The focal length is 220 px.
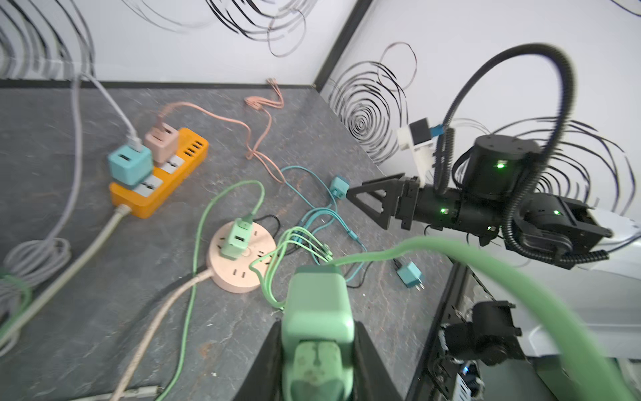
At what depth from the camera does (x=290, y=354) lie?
0.238ft

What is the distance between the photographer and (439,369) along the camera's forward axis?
1.420 feet

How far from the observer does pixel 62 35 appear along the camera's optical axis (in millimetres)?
344

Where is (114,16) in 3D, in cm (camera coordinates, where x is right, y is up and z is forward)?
(-33.3, 28.6, 36.5)

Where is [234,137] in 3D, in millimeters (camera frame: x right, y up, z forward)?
(-181, 132, 480)

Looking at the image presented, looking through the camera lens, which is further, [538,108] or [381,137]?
[381,137]

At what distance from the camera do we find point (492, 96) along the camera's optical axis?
0.556 metres

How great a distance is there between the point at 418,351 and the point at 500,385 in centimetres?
25.8

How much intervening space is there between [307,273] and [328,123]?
0.673 meters

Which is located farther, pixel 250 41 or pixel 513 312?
pixel 250 41

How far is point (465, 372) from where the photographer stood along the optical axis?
0.468 meters

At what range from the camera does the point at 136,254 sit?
293 millimetres

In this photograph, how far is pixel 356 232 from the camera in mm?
532

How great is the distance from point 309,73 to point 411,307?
73.4 centimetres

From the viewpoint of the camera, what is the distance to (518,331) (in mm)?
370

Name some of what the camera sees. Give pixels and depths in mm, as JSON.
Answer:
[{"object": "hub", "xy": [243, 274], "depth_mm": 321}, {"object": "orange power strip", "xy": [166, 182], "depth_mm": 329}, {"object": "green charger plug", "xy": [317, 309], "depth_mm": 76}]

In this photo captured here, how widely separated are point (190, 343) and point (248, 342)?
7.2 cm

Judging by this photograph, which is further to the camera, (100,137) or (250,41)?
(250,41)
